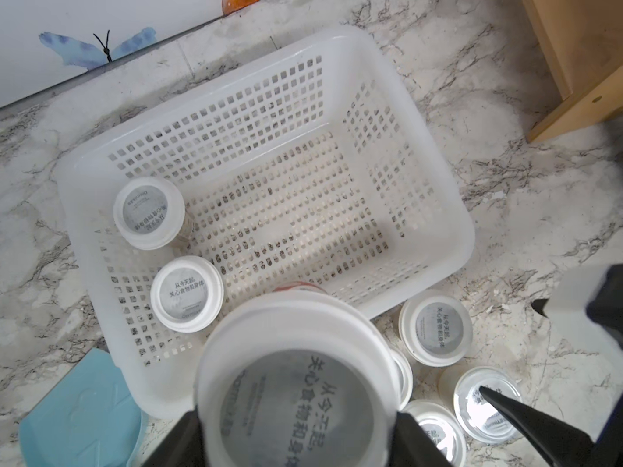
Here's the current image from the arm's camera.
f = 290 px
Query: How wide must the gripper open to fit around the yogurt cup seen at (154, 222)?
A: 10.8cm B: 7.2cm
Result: B
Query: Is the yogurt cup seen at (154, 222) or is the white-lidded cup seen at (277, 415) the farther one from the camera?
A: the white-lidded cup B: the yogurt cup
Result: B
